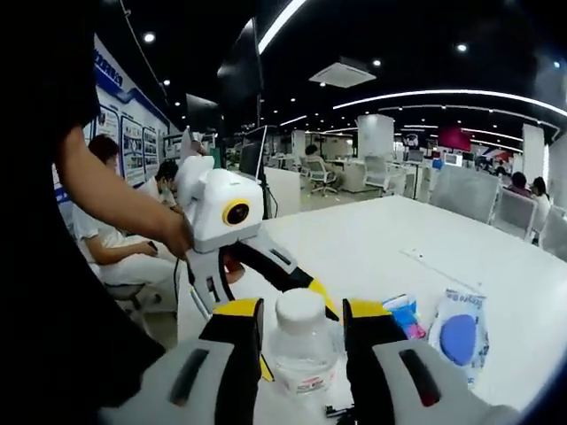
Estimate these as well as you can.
What depth does the camera see the point at (x=216, y=153) at?
=> about 1.55 metres
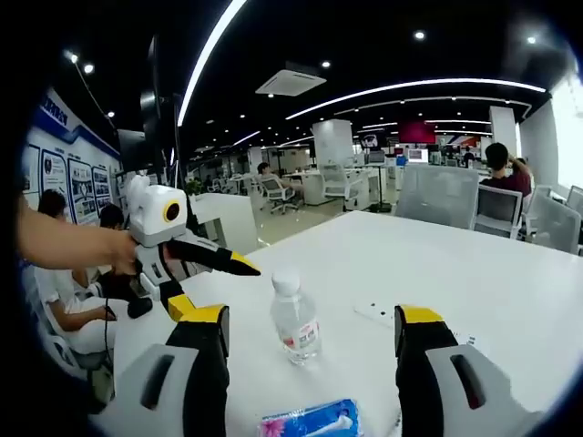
What depth does the camera see the point at (x=443, y=124) at?
=> about 3.98 metres
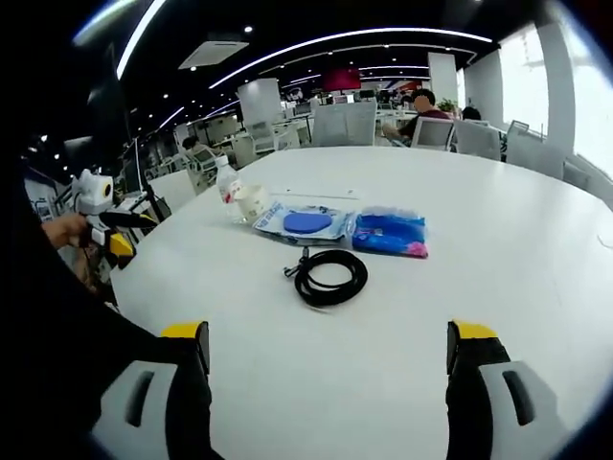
What depth does the camera see the point at (x=488, y=225) at?
=> about 0.35 metres
